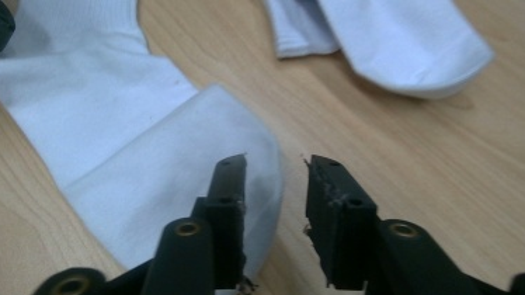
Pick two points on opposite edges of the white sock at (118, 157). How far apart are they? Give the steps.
Physical size ≈ 8.2 cm
Endpoints: (73, 205), (189, 83)
Apparent size = √((189 − 73)² + (205 − 83)²) = 168 px
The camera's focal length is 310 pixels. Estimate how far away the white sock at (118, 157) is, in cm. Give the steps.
Depth = focal length × physical size ÷ apparent size = 310 × 8.2 ÷ 168 = 15.1 cm
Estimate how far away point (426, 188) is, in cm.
14.6
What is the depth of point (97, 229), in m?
0.129
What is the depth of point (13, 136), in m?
0.149
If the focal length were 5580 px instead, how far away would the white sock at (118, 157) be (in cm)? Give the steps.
Depth = focal length × physical size ÷ apparent size = 5580 × 8.2 ÷ 168 = 272.4 cm
